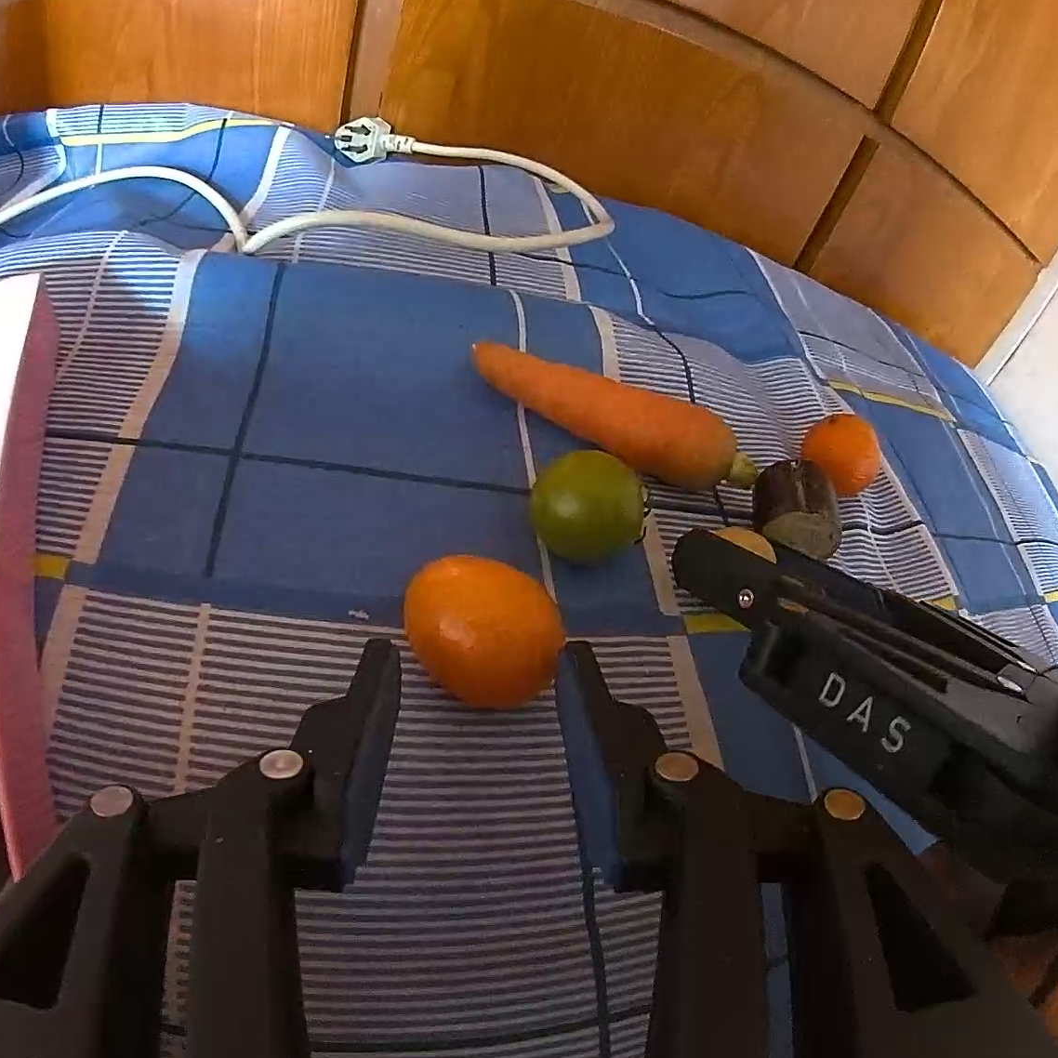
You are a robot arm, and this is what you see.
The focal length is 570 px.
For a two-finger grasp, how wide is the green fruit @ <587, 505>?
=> 3.5cm
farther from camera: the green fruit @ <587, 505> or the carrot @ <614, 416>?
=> Farther: the carrot
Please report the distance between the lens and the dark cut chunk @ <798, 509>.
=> Looks like 17.3cm.
